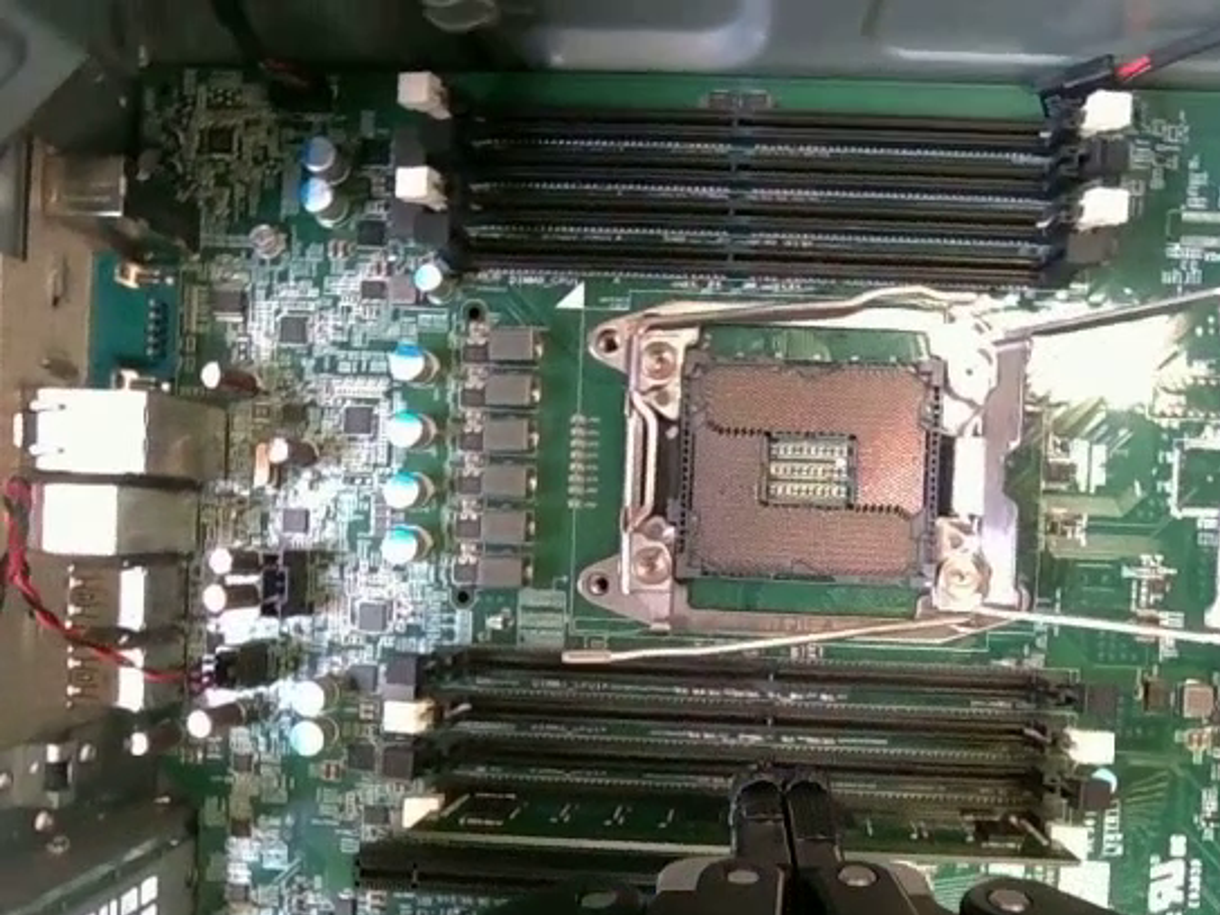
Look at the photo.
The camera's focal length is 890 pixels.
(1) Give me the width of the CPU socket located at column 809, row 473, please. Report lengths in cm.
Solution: 5.8 cm
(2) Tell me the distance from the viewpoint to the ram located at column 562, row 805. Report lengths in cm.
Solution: 19.7 cm
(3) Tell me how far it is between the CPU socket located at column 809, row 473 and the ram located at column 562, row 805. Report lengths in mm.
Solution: 93 mm
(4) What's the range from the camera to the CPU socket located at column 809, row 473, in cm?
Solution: 20.3 cm
